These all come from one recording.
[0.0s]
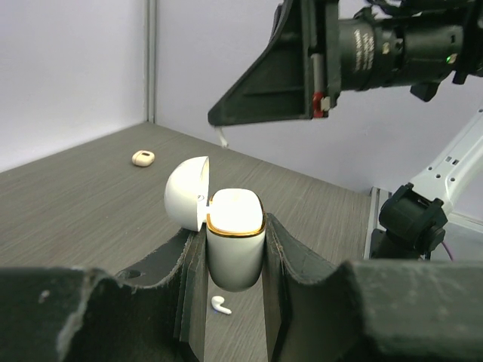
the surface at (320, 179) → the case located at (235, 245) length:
75.5 centimetres.
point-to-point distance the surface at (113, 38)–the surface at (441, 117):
82.3 centimetres.
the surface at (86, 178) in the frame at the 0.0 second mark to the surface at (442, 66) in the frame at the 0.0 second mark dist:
62.3 centimetres.
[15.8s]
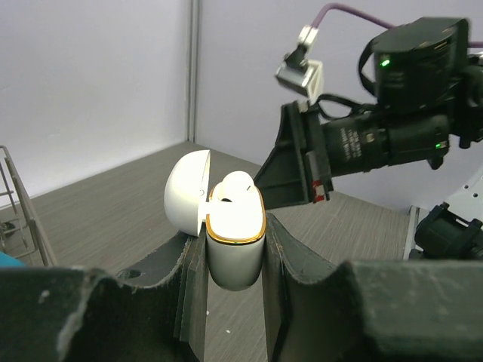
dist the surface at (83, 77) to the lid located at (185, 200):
70.4 centimetres.
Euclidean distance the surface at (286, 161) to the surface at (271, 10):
64.2 centimetres.
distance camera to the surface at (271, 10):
77.1 centimetres.
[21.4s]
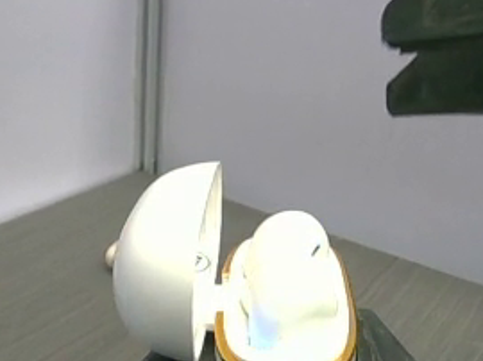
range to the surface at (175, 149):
104.4 centimetres.
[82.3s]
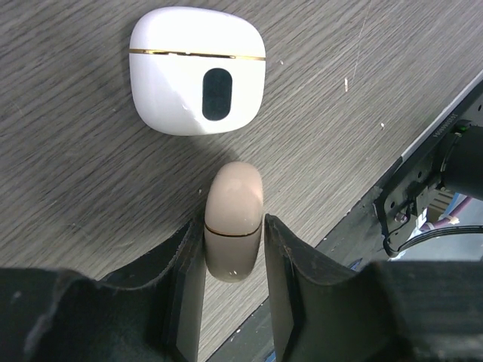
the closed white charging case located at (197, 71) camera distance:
10.0 centimetres.
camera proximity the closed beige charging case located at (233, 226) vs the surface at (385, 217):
The closed beige charging case located at (233, 226).
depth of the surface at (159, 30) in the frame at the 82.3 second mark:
9.3 centimetres.
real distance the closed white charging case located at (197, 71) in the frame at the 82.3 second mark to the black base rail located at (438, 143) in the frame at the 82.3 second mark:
24.4 centimetres.
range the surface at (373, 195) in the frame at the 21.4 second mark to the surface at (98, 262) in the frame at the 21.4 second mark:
34.7 centimetres.
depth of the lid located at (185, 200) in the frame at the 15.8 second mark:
10.1 centimetres.
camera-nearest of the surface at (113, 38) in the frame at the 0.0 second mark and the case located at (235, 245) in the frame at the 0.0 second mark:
The case located at (235, 245) in the frame at the 0.0 second mark.
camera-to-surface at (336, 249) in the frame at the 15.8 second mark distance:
57.3 centimetres.
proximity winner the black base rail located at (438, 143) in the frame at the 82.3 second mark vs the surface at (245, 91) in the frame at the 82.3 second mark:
The surface at (245, 91) in the frame at the 82.3 second mark.
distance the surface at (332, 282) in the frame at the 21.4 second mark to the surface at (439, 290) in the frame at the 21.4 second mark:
69.2 centimetres.
